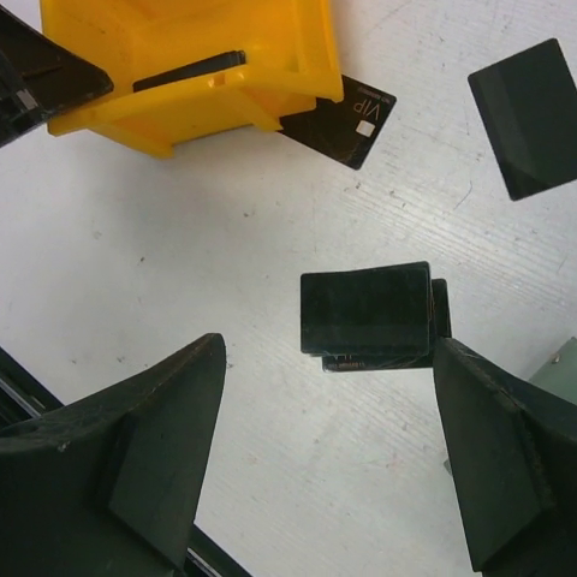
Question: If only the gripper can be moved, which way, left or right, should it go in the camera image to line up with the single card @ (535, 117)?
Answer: right

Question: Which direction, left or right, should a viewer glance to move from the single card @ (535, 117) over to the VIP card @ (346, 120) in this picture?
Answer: left

